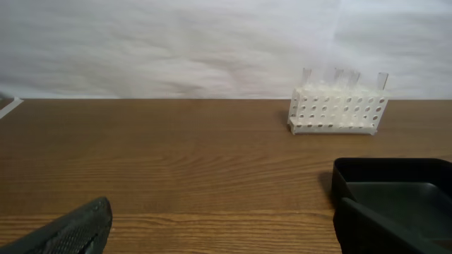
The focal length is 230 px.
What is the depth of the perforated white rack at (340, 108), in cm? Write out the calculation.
Real span ≈ 18.4 cm
Edges: (291, 101), (386, 102)
Span in the image = √((386 − 291)² + (102 − 101)²) = 95 px
Distance from the camera = focal length × real span / span in the image = 230 × 18.4 / 95 = 44.5 cm
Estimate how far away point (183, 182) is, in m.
0.360
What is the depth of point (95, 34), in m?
0.559
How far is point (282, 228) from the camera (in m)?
0.291
